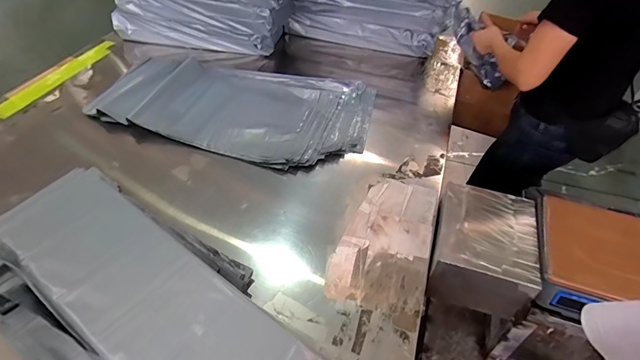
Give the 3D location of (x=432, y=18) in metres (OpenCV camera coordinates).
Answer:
(0.400, -0.573, 1.334)

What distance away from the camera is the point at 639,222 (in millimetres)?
850

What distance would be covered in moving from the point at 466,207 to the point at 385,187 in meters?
0.217

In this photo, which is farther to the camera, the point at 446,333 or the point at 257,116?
the point at 257,116

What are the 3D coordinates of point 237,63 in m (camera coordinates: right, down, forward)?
(-0.335, -0.476, 1.529)

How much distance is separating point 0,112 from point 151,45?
56.8cm

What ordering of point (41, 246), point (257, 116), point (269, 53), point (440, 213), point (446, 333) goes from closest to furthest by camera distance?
point (41, 246)
point (440, 213)
point (446, 333)
point (257, 116)
point (269, 53)

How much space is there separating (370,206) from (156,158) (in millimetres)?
655

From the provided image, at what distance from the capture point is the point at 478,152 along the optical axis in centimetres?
241.1

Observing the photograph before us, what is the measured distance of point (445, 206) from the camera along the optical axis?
35.53 inches

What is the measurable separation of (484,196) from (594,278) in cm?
25.7

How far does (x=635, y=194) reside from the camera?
2.295 metres

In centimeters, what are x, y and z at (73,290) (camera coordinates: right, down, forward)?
(-43.2, 19.3, 65.8)

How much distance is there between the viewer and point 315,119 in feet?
3.836

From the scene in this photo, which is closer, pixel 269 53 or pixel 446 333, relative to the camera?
pixel 446 333

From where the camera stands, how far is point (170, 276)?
0.686 m

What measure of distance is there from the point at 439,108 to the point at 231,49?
0.830 metres

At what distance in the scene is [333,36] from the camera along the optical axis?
1.537 meters

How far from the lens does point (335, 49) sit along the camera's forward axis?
156.4 cm

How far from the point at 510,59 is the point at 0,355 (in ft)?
4.348

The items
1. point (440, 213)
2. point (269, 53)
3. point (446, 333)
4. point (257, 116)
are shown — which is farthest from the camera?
point (269, 53)

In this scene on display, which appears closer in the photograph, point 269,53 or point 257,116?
point 257,116

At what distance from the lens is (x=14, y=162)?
105.0 centimetres
